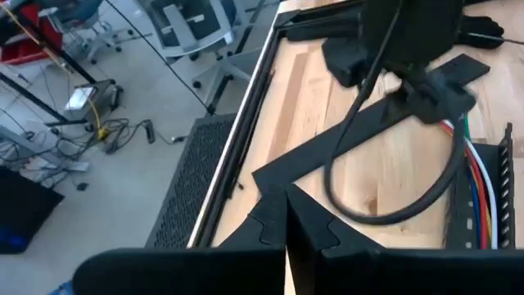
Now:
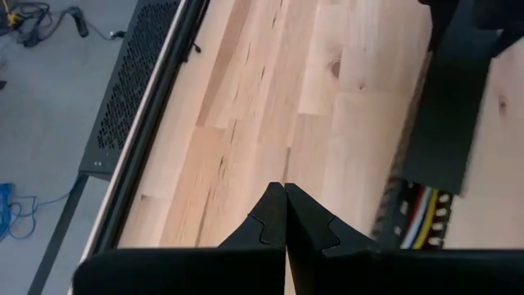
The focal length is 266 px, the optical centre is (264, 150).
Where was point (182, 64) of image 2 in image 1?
[227, 200]
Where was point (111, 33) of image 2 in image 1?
[173, 138]
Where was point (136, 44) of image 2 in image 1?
[191, 159]
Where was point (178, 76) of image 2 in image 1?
[223, 213]
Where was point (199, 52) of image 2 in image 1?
[242, 188]
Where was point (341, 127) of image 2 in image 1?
hidden
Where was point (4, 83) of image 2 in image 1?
[87, 184]
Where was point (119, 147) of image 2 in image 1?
hidden
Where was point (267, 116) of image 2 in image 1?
hidden
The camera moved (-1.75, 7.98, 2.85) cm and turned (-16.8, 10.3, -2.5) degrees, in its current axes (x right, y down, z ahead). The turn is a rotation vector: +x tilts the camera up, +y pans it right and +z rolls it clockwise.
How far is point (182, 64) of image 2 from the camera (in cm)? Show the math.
Same point in image 1: (227, 200)
Lens distortion: small
Corrected for the turn = (227, 200) rotated by (16.8, -10.3, 2.5) degrees = (176, 119)
Parallax in y = 119 − 64 = 55 px
Pixels from centre = 119 − 150 = -31 px
Depth = (focal length × move down − pixels from centre × move ahead) / parallax = (266 × 7.98 − (-31) × 2.85) / 55 = (2122.68 − (-88.35)) / 55 = 2211.03 / 55 = 40.2 cm
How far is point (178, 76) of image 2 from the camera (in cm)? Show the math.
Same point in image 1: (223, 213)
Lens distortion: small
Corrected for the turn = (223, 213) rotated by (16.8, -10.3, 2.5) degrees = (172, 132)
Parallax in y = 132 − 76 = 56 px
Pixels from centre = 132 − 150 = -18 px
Depth = (focal length × move down − pixels from centre × move ahead) / parallax = (266 × 7.98 − (-18) × 2.85) / 56 = (2122.68 − (-51.3)) / 56 = 2173.98 / 56 = 38.8 cm
